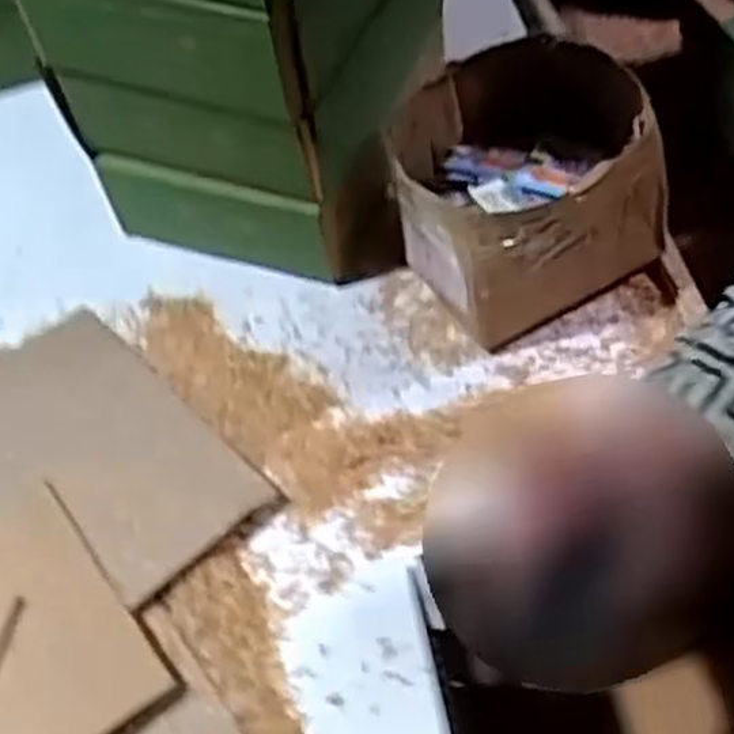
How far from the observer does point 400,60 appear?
0.81 m

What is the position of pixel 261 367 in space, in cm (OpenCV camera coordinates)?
(-7.5, 0.0, 80.0)

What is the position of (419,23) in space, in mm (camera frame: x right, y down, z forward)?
(40, -265, 815)

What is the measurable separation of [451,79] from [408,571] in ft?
1.17

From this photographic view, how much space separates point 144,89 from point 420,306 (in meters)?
0.25

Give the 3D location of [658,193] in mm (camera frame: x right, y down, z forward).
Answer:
(213, -126, 762)

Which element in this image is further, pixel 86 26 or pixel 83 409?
pixel 83 409

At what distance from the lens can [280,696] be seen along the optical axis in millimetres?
667

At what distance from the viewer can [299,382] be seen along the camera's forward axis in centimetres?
78.9

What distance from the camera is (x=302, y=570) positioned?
0.71 metres

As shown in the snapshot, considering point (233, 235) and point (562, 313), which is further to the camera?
point (233, 235)

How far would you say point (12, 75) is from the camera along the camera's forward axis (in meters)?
1.00

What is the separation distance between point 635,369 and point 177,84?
1.222 feet

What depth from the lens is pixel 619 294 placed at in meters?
0.80

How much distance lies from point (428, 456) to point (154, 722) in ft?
0.78

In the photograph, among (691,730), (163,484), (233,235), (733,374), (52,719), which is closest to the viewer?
(733,374)

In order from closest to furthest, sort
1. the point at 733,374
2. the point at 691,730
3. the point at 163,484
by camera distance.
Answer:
the point at 733,374 < the point at 691,730 < the point at 163,484

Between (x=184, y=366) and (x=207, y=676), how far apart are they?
0.23 meters

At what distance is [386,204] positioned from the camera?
2.993ft

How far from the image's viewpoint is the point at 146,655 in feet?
2.21

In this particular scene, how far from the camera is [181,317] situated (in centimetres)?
82.9

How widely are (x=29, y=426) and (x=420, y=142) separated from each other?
1.143 ft

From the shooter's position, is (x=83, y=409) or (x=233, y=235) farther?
(x=233, y=235)
